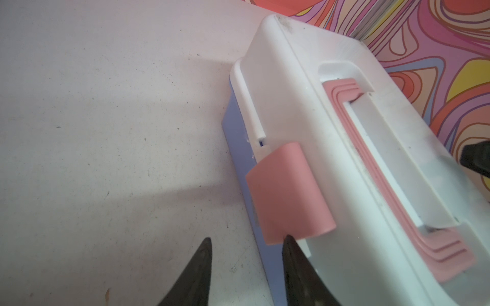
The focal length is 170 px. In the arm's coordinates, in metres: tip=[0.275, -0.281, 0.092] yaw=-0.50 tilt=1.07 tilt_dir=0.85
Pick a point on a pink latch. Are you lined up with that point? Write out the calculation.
Pink latch: pixel (289, 193)
Spot straight below the gripper: (211, 256)
Error right in the picture ≈ 0.014 m
Error up in the picture ≈ 0.024 m
Picture right, in the arm's axes = (cos(yaw), sin(yaw)) = (cos(-0.50), sin(-0.50)) = (0.878, -0.479)
Picture up, in the arm's axes = (-sin(yaw), cos(yaw)) = (0.479, 0.878)
Move = error right × picture right + error up × picture up = 0.014 × (0.878, -0.479) + 0.024 × (0.479, 0.878) = (0.024, 0.014) m
Target = tip + move = (0.275, -0.281) + (0.024, 0.014) = (0.299, -0.267) m
Distance to move = √(0.024² + 0.014²) = 0.028 m
Lined up (within 0.02 m)? 0.028 ≥ 0.02, so no
